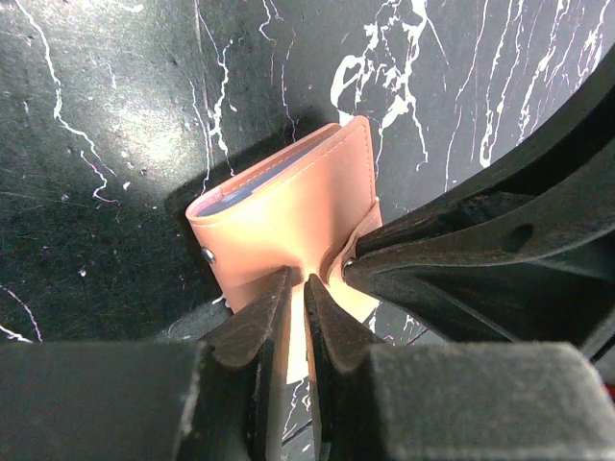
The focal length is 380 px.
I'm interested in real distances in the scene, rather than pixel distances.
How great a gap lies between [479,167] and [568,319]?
0.17 m

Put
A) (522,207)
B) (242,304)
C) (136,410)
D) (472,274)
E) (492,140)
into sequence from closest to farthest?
1. (136,410)
2. (522,207)
3. (472,274)
4. (242,304)
5. (492,140)

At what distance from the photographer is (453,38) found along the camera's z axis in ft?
0.60

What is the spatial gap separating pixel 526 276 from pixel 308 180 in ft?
0.24

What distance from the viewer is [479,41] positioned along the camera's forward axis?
0.649 ft

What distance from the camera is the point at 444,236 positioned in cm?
11.7

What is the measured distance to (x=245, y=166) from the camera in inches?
5.27

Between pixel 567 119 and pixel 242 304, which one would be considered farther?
pixel 242 304

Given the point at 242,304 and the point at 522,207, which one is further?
the point at 242,304

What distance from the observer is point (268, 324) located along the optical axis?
0.09 meters

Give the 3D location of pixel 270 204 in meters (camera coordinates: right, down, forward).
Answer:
(-0.010, -0.010, 0.125)

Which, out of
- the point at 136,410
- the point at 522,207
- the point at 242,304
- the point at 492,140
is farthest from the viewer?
the point at 492,140

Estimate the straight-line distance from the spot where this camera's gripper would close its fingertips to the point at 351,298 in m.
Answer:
0.04

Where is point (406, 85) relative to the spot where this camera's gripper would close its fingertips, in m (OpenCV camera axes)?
(0.051, -0.087, 0.025)

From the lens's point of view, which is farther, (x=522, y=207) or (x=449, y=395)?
(x=522, y=207)

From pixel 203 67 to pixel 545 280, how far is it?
0.12 m

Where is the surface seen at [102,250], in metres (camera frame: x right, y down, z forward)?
(-0.059, 0.005, 0.112)

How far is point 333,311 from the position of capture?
10.0cm

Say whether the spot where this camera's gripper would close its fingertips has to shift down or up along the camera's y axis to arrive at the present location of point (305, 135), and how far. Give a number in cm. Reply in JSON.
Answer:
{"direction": "up", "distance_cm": 5.7}

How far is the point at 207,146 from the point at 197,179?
11 mm

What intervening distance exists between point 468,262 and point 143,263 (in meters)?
0.10

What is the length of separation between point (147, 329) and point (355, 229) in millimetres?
90

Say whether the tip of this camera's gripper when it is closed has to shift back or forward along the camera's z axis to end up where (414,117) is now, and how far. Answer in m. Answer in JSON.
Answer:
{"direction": "forward", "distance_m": 0.038}

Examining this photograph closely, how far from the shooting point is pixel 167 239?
0.12 metres

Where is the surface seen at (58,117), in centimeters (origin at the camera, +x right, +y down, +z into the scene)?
(-6.0, -2.9, 9.2)

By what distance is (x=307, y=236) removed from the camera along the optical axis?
142 millimetres

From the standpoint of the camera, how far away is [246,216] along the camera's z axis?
4.76 inches
